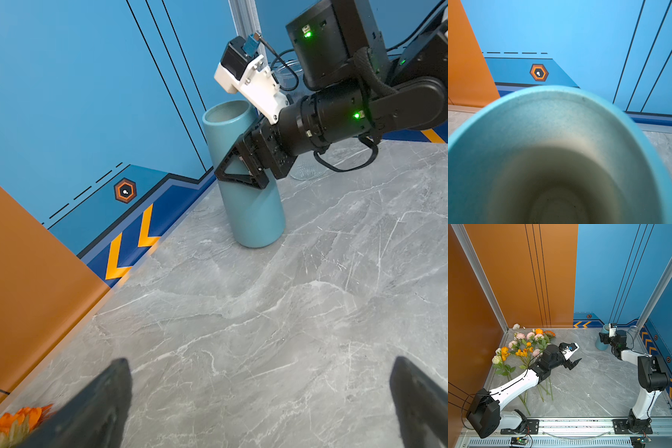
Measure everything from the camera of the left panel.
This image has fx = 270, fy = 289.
Prompt: Please tell me the depth of the blue vase seen at (252, 210) as seen from the camera.
Response: ~41.7 centimeters

Prompt: Please tell me the depth of point (11, 304) as seen from the camera.
Response: ~46.9 centimeters

Prompt: Please tell me the depth of point (133, 295) as seen from the camera.
Response: ~50.8 centimeters

Prompt: Please tell me the depth of point (425, 251) as seen from the camera.
Response: ~34.4 centimeters

Prompt: Please tell me the depth of point (156, 344) as seen from the camera.
Response: ~42.0 centimeters

